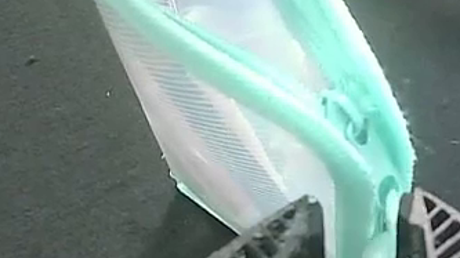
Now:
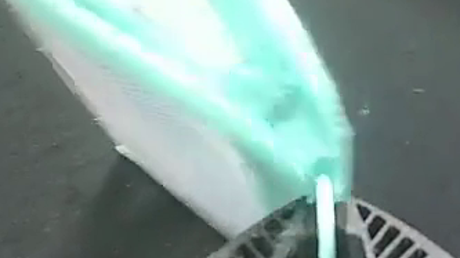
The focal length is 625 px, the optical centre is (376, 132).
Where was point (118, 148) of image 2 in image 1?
[177, 185]
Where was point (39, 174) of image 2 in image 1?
[104, 209]
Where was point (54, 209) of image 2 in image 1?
[117, 240]
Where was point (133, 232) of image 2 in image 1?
out of view
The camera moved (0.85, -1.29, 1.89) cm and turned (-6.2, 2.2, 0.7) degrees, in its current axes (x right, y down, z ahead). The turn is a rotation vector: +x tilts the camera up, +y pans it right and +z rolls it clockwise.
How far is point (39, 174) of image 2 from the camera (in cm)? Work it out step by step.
Same point in image 1: (104, 209)
Lens distortion: small
With the camera's turn undone = (104, 209) rotated by (6.2, -2.2, -0.7) degrees = (78, 145)
Disparity in x = 78 − 39 = 39 px
Pixels from centre = 78 − 376 = -298 px
Depth = (focal length × move right − pixels from centre × move ahead) / disparity = (625 × 0.85 − (-298) × 1.89) / 39 = (531.25 − (-563.22)) / 39 = 1094.47 / 39 = 28.1 cm
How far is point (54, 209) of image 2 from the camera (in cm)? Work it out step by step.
Same point in image 1: (117, 240)
Lens distortion: small
With the camera's turn undone = (117, 240) rotated by (6.2, -2.2, -0.7) degrees = (93, 176)
Disparity in x = 93 − 54 = 39 px
Pixels from centre = 93 − 376 = -283 px
Depth = (focal length × move right − pixels from centre × move ahead) / disparity = (625 × 0.85 − (-283) × 1.89) / 39 = (531.25 − (-534.87)) / 39 = 1066.12 / 39 = 27.3 cm
